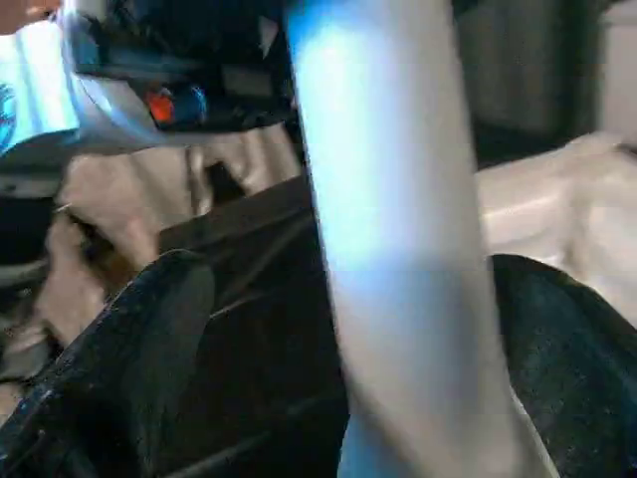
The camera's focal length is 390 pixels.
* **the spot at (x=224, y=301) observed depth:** 51.5 cm
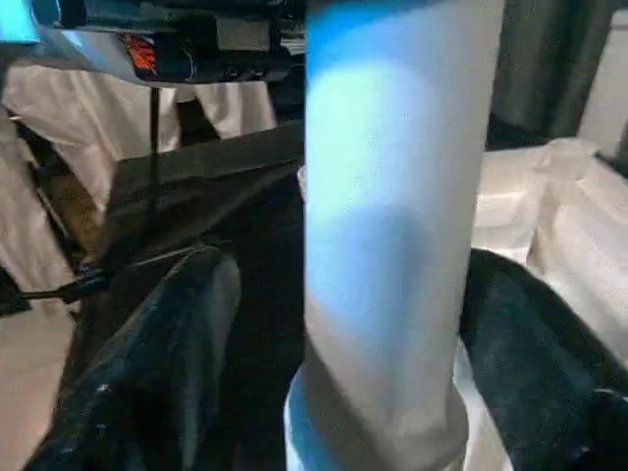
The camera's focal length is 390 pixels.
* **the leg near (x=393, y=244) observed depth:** 7.1 cm
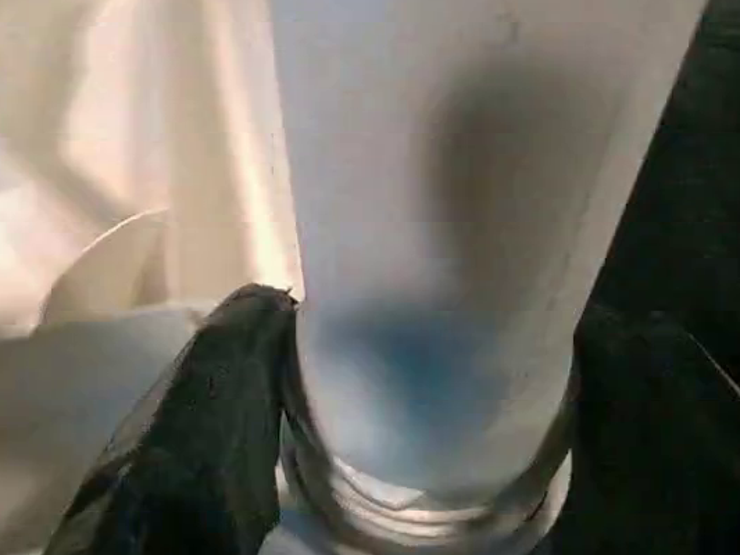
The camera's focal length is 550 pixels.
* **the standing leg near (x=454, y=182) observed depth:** 4.9 cm
